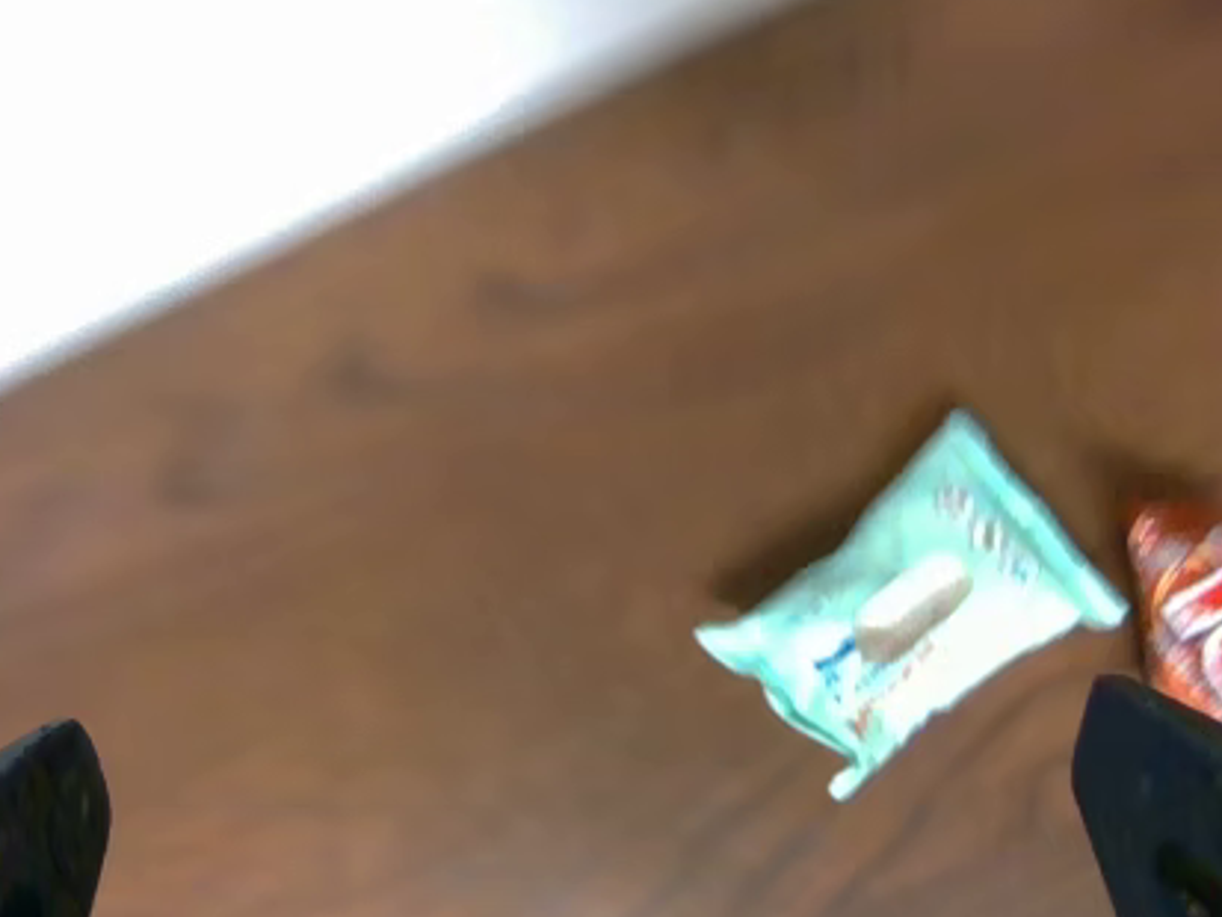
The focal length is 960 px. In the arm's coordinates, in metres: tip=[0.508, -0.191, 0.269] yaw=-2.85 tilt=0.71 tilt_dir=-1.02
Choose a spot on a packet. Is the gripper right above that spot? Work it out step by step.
Packet: at (957, 581)
Where the gripper would land: (724, 709)
Error right in the image ~ 0.081 m
Error up in the image ~ 0.044 m
Image right, in the arm's axes = (cos(yaw), sin(yaw)) = (cos(-2.85), sin(-2.85)) = (-0.958, -0.287)
Image up, in the arm's axes = (-sin(yaw), cos(yaw)) = (0.287, -0.958)
Move = error right * image right + error up * image up = 0.081 * (-0.958, -0.287) + 0.044 * (0.287, -0.958) = (-0.065, -0.065) m
Goal = tip + move = (0.508, -0.191) + (-0.065, -0.065) = (0.443, -0.256) m
Length of the move = sqrt((-0.065)**2 + (-0.065)**2) = 0.092 m
Lined up (within 0.02 m)? 0.092 >= 0.02, so no
